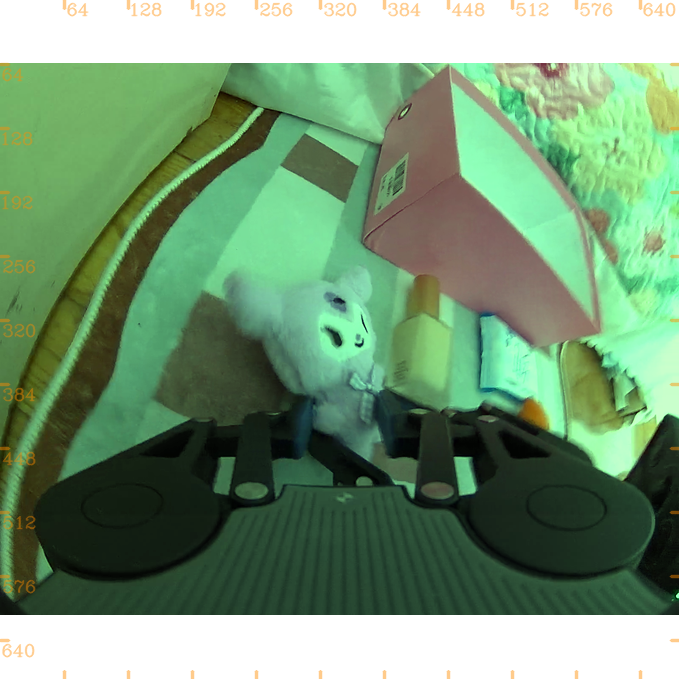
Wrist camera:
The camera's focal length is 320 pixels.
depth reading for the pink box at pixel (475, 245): 9 in.
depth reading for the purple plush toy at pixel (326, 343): 5 in.
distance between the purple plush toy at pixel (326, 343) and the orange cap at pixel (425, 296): 5 in.
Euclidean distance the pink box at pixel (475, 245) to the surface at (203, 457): 9 in.
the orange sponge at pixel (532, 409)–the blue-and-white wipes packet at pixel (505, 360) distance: 3 in.
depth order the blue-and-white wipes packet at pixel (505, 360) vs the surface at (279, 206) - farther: The blue-and-white wipes packet at pixel (505, 360).
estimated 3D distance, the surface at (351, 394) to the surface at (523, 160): 15 in.
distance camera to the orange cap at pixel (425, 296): 9 in.
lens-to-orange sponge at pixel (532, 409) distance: 11 in.
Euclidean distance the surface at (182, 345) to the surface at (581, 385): 27 in.
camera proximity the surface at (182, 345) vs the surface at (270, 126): The surface at (182, 345).
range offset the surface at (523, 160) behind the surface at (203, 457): 10 in.
